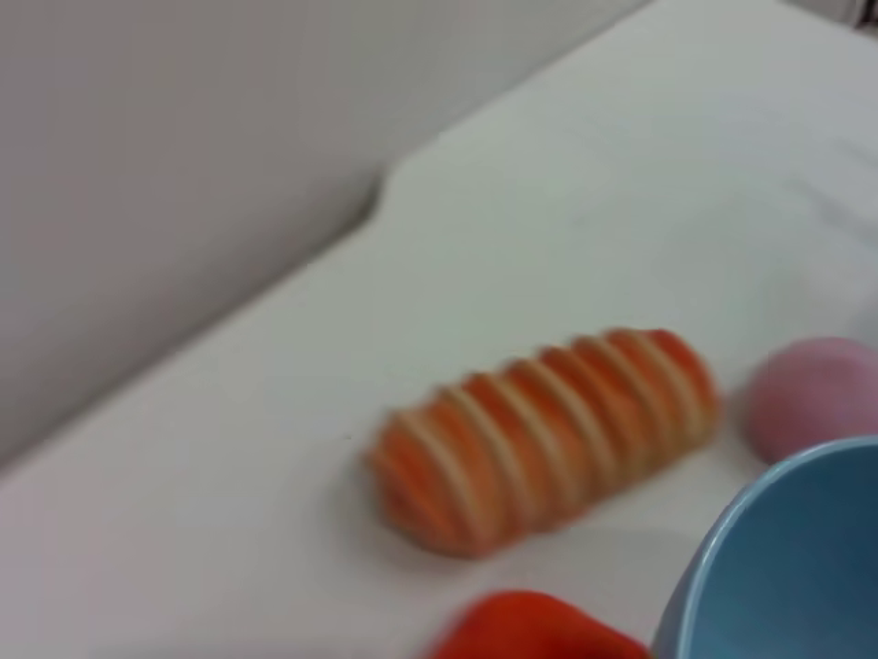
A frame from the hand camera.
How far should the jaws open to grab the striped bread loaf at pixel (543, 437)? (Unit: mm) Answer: Maybe 63 mm.
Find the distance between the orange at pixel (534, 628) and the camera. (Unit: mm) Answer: Estimated at 234 mm.
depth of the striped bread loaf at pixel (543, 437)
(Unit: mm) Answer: Somewhere near 300 mm.
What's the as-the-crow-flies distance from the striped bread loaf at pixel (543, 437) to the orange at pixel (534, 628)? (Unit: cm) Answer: 8.1 cm
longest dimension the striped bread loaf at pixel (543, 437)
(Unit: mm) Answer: Around 142 mm long.
